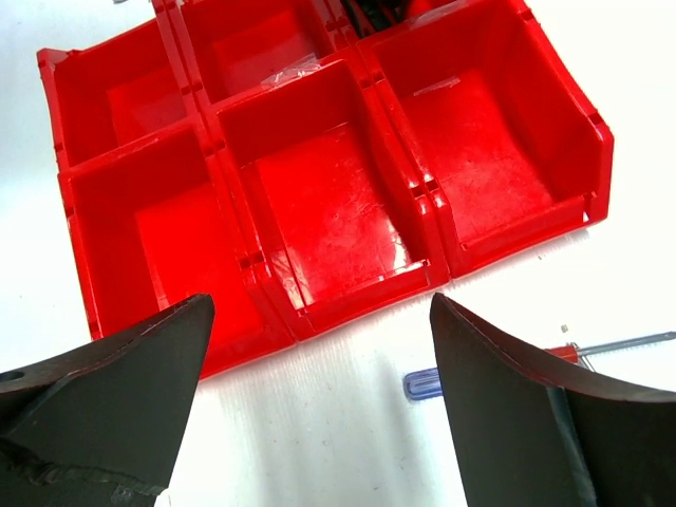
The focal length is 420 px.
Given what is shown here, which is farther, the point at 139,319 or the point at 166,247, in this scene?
the point at 166,247

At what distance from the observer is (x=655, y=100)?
33.6 cm

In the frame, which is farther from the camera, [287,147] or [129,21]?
[129,21]

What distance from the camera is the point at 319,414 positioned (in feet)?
1.032

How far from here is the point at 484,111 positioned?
0.352m

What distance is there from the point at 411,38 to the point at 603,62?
0.600 ft

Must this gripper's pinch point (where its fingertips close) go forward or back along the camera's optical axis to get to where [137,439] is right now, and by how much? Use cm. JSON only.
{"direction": "back", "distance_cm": 5.3}

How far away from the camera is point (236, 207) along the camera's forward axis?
0.281 meters

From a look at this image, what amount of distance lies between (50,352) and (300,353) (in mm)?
228

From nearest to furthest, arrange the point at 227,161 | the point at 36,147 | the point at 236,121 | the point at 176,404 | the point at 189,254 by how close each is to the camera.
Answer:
the point at 176,404, the point at 227,161, the point at 236,121, the point at 189,254, the point at 36,147

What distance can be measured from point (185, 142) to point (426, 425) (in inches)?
10.91

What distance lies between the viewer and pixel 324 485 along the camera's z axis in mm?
301

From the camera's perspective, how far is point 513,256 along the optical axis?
1.058 ft

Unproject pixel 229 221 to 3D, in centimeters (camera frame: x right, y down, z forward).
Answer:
(-7.3, -2.6, 27.9)

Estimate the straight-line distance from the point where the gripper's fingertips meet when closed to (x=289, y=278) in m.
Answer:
0.192

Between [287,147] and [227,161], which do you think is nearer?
[227,161]

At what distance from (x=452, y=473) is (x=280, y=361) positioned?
150 mm

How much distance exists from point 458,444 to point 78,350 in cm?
10.2

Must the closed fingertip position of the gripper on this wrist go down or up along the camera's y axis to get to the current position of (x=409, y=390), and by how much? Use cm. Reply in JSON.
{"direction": "down", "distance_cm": 7.8}

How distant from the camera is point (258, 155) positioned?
0.365 meters

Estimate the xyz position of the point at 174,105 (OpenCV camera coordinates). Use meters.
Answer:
(-0.162, -0.154, 0.408)

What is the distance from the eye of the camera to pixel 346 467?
30.2 cm

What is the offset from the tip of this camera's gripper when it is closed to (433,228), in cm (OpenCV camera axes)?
(6.8, -3.7, 11.7)

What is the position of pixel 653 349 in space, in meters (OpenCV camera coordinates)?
(0.224, 0.064, 0.291)

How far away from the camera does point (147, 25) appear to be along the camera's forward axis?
1.280ft

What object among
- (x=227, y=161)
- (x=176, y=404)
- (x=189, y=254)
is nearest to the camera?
(x=176, y=404)

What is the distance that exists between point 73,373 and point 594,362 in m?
0.324
